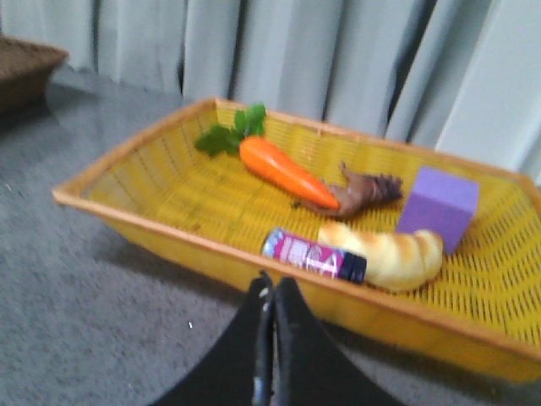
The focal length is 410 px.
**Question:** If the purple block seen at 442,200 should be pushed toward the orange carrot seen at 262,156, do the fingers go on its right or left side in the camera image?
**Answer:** Right.

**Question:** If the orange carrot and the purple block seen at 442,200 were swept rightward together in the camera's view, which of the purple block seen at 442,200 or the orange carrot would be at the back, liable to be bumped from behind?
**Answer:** The orange carrot.

